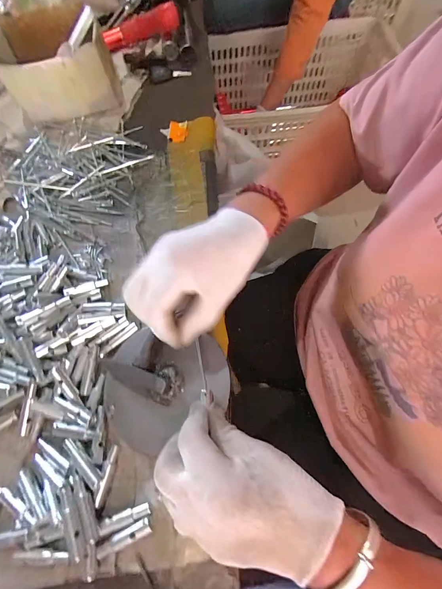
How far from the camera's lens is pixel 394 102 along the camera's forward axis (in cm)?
24.4

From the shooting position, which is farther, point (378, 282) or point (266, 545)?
point (378, 282)

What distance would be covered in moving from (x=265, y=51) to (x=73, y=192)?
1111 mm

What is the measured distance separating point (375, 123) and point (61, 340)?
381 millimetres

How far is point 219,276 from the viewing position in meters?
0.251

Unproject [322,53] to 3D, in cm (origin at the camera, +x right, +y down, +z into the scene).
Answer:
(37.3, -89.3, 105.0)

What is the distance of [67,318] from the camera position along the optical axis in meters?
0.315

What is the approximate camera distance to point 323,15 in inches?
35.42

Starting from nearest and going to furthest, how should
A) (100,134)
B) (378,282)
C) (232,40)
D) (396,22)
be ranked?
(378,282) → (100,134) → (232,40) → (396,22)

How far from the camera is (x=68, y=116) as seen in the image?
1.508ft

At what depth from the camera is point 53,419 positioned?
28.3 centimetres

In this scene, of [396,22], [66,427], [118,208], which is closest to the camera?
[66,427]

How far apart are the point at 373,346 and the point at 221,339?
0.474 ft

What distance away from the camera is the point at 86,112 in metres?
0.460

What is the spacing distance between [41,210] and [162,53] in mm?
370

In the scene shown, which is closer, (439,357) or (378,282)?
(439,357)

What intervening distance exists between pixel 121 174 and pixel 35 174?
0.412 feet

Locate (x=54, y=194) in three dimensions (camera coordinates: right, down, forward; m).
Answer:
(-0.237, -0.143, 0.397)

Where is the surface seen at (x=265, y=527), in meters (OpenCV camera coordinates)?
(0.028, 0.151, 0.193)

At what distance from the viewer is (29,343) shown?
302 millimetres

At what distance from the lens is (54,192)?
15.68 inches

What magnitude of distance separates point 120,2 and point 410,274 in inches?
28.97

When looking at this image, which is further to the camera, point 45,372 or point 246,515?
point 45,372
